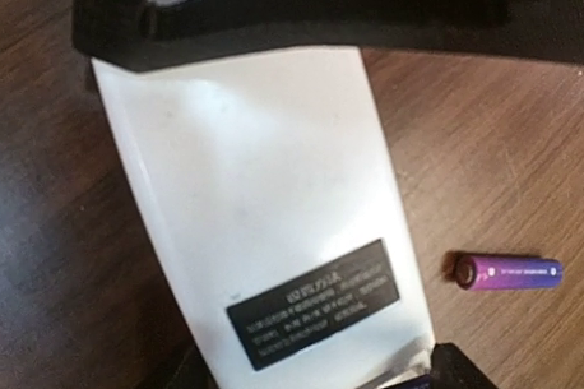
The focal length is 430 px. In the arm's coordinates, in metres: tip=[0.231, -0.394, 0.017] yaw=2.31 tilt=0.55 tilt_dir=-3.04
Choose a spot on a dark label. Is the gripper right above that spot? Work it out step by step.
Dark label: pixel (320, 302)
Spot straight below the gripper: (317, 365)
Error right in the picture ≈ -0.002 m
Error up in the picture ≈ 0.020 m
Picture right, in the arm's axes = (cos(yaw), sin(yaw)) = (cos(2.31), sin(2.31)) = (-0.674, 0.739)
Picture up, in the arm's axes = (-sin(yaw), cos(yaw)) = (-0.739, -0.674)
Move = error right × picture right + error up × picture up = -0.002 × (-0.674, 0.739) + 0.020 × (-0.739, -0.674) = (-0.013, -0.015) m
Goal = tip + move = (0.231, -0.394) + (-0.013, -0.015) = (0.218, -0.409) m
Length of the move = √((-0.013)² + (-0.015)²) = 0.01985 m
Lined up (within 0.02 m)? 0.01985 < 0.02, so yes
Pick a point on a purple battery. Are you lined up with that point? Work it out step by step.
Purple battery: pixel (478, 271)
Spot straight below the gripper: (317, 365)
Error right in the picture ≈ 0.051 m
Error up in the picture ≈ 0.017 m
Picture right, in the arm's axes = (cos(yaw), sin(yaw)) = (cos(2.31), sin(2.31)) = (-0.674, 0.739)
Picture up, in the arm's axes = (-sin(yaw), cos(yaw)) = (-0.739, -0.674)
Move = error right × picture right + error up × picture up = 0.051 × (-0.674, 0.739) + 0.017 × (-0.739, -0.674) = (-0.047, 0.026) m
Goal = tip + move = (0.231, -0.394) + (-0.047, 0.026) = (0.184, -0.368) m
Length of the move = √((-0.047)² + 0.026²) = 0.054 m
Lined up (within 0.02 m)? 0.054 ≥ 0.02, so no
